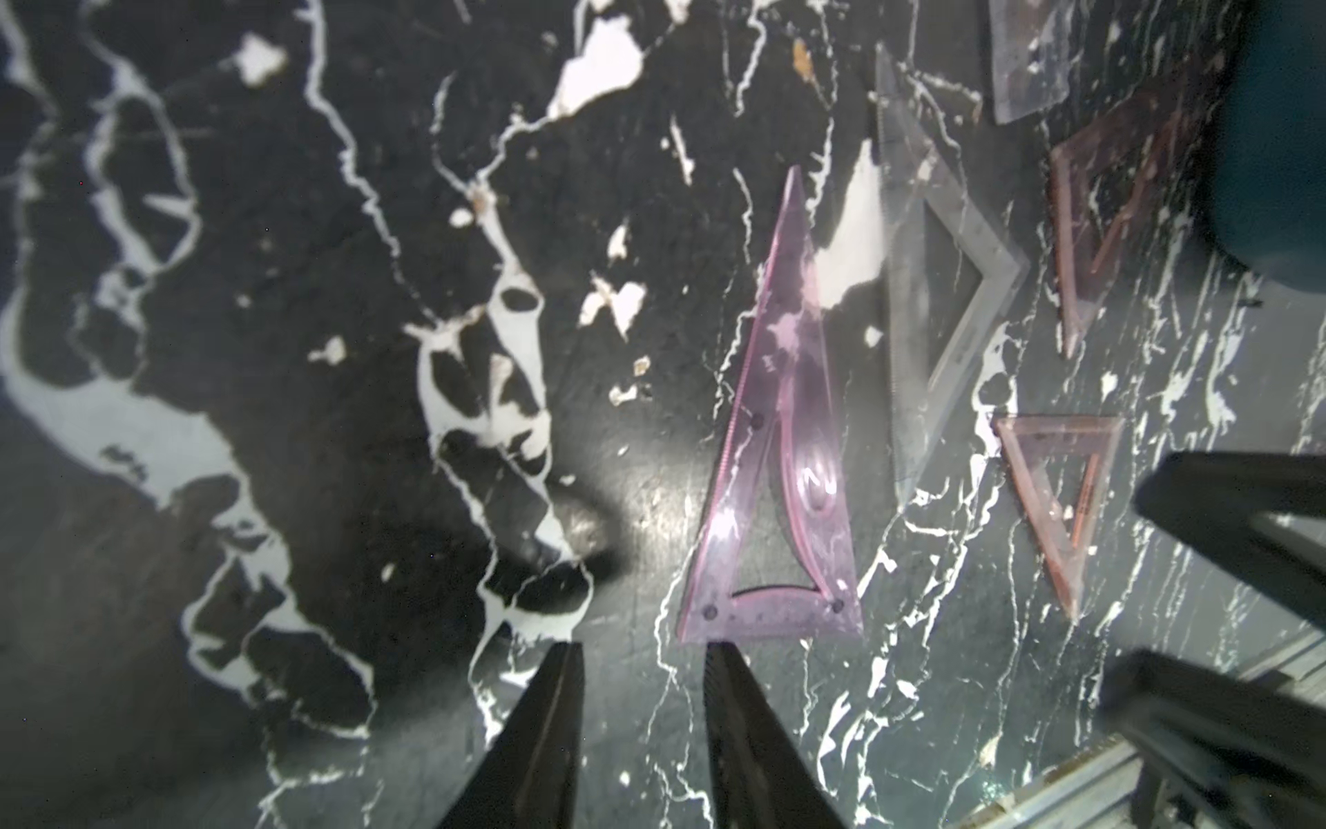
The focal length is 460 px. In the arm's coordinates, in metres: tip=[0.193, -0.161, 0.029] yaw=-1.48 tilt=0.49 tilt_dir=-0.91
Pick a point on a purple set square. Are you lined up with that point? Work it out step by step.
Purple set square: pixel (783, 460)
Spot straight below the gripper: (614, 609)
Error right in the image ≈ 0.049 m
Error up in the image ≈ 0.030 m
Image right, in the arm's axes = (cos(yaw), sin(yaw)) = (cos(-1.48), sin(-1.48)) = (0.091, -0.996)
Image up, in the arm's axes = (-sin(yaw), cos(yaw)) = (0.996, 0.091)
Move = error right · image right + error up · image up = 0.049 · (0.091, -0.996) + 0.030 · (0.996, 0.091) = (0.034, -0.046) m
New position = tip + move = (0.193, -0.161) + (0.034, -0.046) = (0.227, -0.207) m
Length of the move = √(0.034² + (-0.046)²) = 0.057 m
Lined up (within 0.02 m)? 0.057 ≥ 0.02, so no
